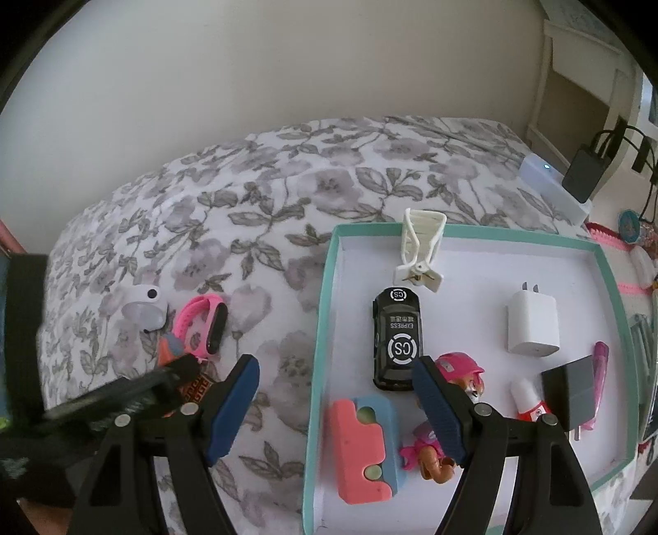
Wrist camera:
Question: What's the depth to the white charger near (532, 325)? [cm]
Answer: 13.8 cm

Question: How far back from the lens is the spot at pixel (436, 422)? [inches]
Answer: 3.1 in

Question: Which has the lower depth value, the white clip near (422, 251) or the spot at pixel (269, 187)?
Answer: the white clip near (422, 251)

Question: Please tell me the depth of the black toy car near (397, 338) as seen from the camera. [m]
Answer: 0.149 m

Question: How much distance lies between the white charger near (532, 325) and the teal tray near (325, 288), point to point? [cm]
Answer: 15.4 cm

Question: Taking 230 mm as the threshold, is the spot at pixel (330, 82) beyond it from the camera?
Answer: yes

